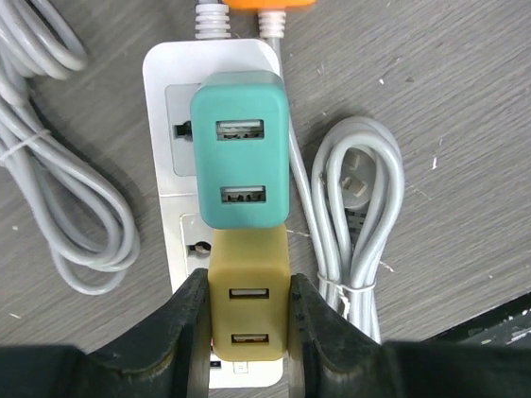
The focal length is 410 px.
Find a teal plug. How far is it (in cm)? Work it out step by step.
Pixel: (238, 106)
Edge pixels: (195, 152), (287, 148)
Span in the image = √((287 - 195)² + (152 - 148)²) = 92 px
Physical span ≈ 2.6 cm
Distance = focal length · physical span / span in the image = 410 · 2.6 / 92 = 11.6 cm
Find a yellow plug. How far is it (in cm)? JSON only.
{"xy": [249, 260], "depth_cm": 12.4}
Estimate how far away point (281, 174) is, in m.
0.119
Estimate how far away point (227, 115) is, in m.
0.112
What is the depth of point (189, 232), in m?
0.195
